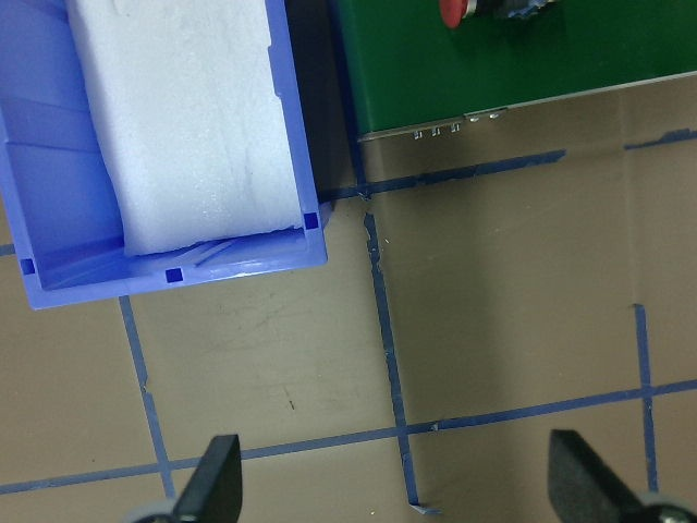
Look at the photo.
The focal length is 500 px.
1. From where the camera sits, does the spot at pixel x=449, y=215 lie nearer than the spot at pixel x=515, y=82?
no
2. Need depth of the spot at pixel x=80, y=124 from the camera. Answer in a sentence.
I'd say 41 cm.
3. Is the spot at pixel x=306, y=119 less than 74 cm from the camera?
yes
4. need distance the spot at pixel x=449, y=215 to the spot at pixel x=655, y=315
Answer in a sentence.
The distance is about 22 cm.
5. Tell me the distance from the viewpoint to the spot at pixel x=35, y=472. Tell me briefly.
Approximately 51 cm.
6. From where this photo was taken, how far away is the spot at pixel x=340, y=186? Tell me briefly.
46 cm, roughly.
